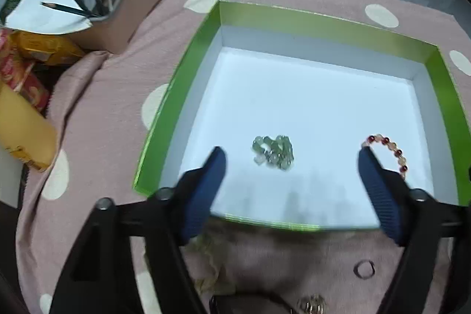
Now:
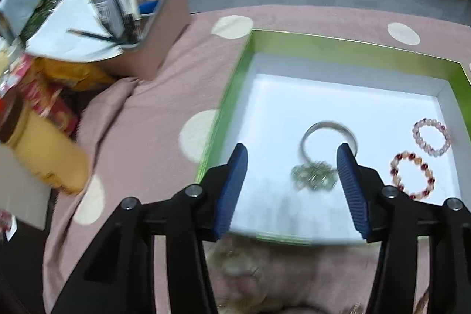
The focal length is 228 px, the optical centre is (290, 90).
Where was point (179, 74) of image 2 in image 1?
[147, 47]
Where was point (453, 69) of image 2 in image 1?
[430, 52]
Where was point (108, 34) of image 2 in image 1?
[81, 7]
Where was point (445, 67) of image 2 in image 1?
[422, 49]
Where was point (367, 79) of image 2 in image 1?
[337, 57]
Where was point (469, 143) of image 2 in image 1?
[444, 130]
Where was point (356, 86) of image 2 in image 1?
[325, 63]
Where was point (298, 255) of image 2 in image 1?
[253, 237]
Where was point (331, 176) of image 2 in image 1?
[290, 151]
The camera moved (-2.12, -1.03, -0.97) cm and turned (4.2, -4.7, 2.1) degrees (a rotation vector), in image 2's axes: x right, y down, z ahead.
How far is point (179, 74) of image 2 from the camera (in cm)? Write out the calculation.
In image 1: (147, 47)
Lens distortion: too large to triangulate
Depth by eye ≈ 29.8 cm
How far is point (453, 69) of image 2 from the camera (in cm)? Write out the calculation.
In image 1: (430, 52)
Lens distortion: too large to triangulate
Depth by eye ≈ 25.1 cm
